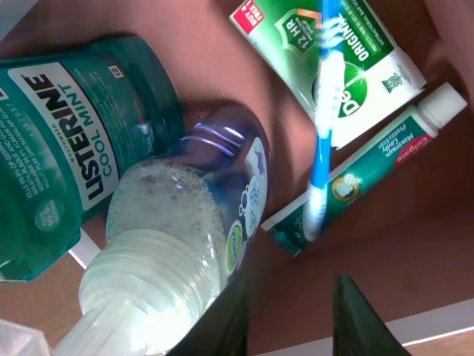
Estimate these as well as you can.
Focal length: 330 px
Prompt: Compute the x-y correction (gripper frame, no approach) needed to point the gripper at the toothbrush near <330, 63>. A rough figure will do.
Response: 2 cm to the right, 5 cm up

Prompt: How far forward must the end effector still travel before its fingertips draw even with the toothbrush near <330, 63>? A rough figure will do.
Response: ~9 cm

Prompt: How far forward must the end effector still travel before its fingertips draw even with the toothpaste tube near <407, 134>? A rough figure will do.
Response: ~9 cm

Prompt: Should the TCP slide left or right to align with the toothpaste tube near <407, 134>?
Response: right

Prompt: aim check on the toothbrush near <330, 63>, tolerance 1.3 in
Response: no

